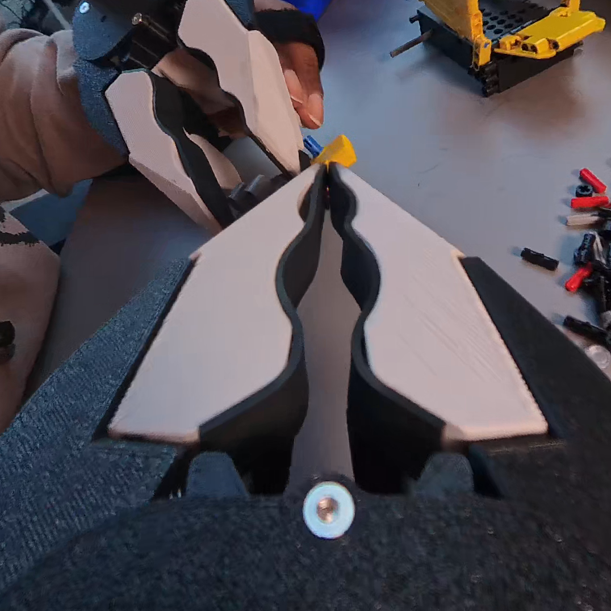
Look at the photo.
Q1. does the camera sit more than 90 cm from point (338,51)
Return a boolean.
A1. False

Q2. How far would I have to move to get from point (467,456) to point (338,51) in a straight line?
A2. distance from point (467,456) to point (338,51) is roughly 38.4 cm

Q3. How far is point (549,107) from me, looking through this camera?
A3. The distance from the camera to point (549,107) is 24.7 cm.

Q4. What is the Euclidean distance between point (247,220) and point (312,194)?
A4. The segment joining point (247,220) and point (312,194) has a length of 2.0 cm.

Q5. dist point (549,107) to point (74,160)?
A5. The actual distance between point (549,107) and point (74,160) is close to 33.9 cm.

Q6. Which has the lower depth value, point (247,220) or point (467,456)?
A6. The nearer to the camera, of point (247,220) and point (467,456), is point (467,456).

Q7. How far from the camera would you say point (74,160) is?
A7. The distance from the camera to point (74,160) is 34.9 cm.

